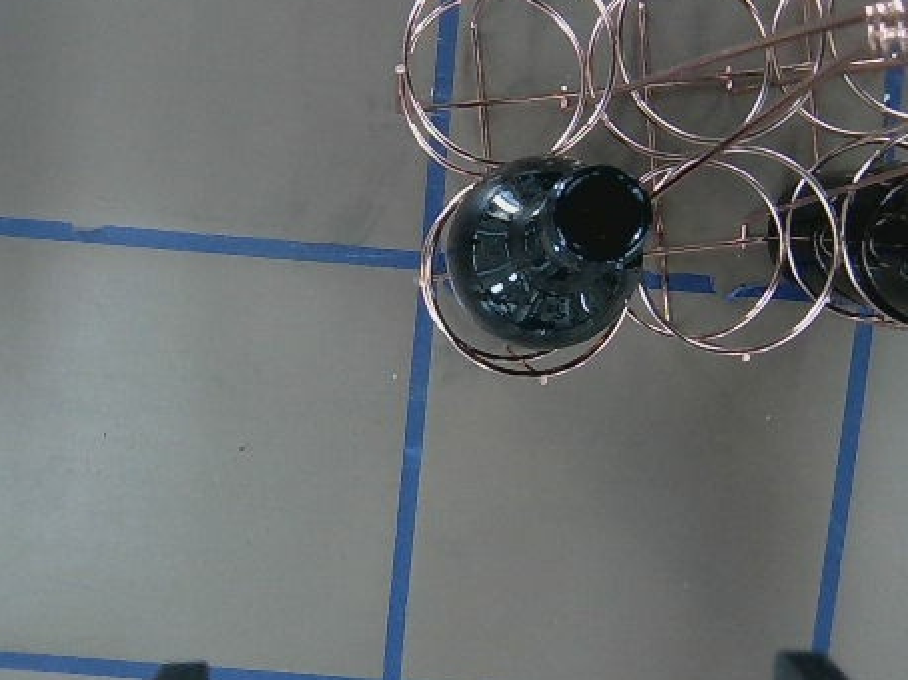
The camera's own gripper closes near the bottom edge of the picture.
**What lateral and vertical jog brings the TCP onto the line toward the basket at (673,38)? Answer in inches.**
About 4.8 in right and 7.2 in up.

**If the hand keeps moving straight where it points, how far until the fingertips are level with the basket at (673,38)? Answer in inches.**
The basket at (673,38) is 13.4 in ahead.

